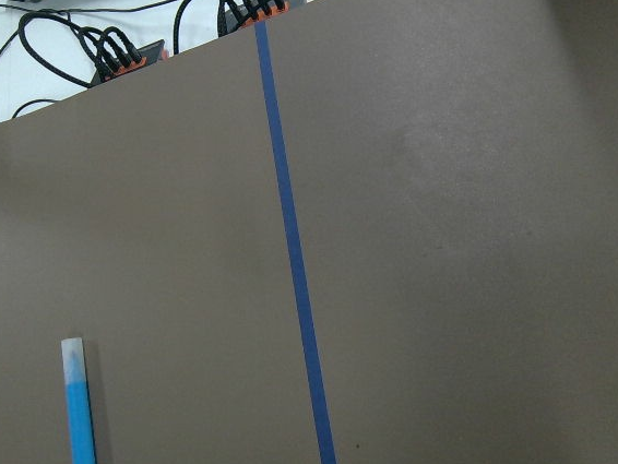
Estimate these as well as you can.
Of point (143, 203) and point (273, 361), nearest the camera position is point (273, 361).
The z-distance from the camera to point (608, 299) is 0.305 m.
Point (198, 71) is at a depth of 0.445 m.
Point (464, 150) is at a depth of 0.355 m.
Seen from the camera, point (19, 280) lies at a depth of 0.445 m.
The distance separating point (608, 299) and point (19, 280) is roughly 0.461 m.
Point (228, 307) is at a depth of 0.377 m.
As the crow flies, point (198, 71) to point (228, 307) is 0.213 m.
